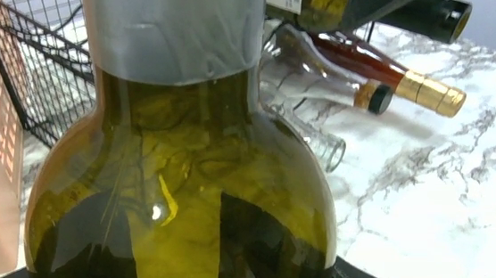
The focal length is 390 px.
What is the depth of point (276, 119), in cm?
8.5
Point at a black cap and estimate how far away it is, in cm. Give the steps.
Location: (380, 99)
Edges: (373, 113), (387, 85)
Size in the image = sqrt((387 - 373)**2 + (113 - 85)**2) = 31 px
True size ~ 2.8 cm
Depth = focal length * true size / size in the image = 390 * 2.8 / 31 = 35.2 cm
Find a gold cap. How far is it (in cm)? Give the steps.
Location: (441, 97)
Edges: (401, 80), (461, 107)
Size in the image = sqrt((461 - 401)**2 + (107 - 80)**2) = 66 px
True size ~ 6.4 cm
Depth = focal length * true size / size in the image = 390 * 6.4 / 66 = 37.8 cm
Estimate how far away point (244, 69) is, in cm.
7.0
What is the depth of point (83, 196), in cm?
7.6
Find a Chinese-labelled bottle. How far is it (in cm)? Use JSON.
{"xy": [343, 48], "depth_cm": 44.2}
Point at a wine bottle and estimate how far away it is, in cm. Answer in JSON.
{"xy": [181, 241], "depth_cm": 7.1}
